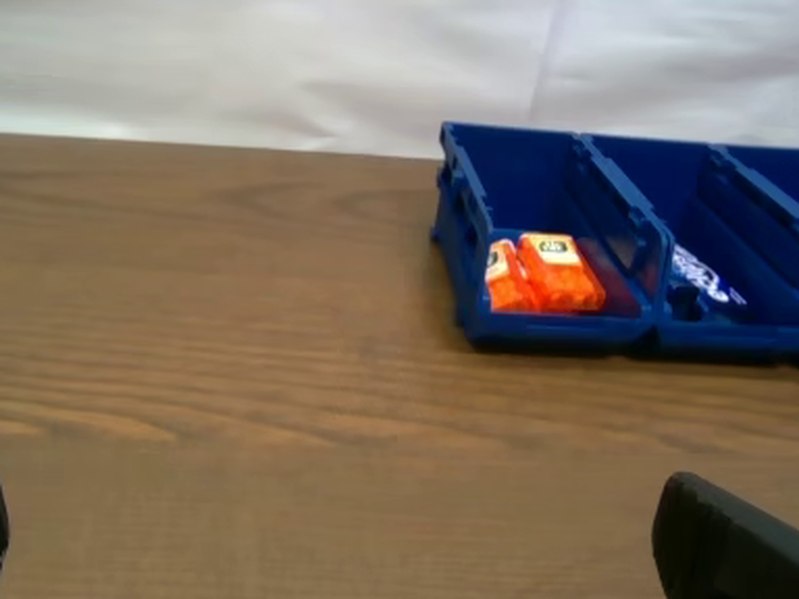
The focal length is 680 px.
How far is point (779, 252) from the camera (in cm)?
40.0
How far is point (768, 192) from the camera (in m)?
0.410
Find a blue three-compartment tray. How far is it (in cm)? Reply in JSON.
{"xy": [785, 213], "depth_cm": 39.4}
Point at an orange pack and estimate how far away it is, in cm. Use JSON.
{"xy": [569, 292], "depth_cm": 38.5}
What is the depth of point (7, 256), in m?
0.434
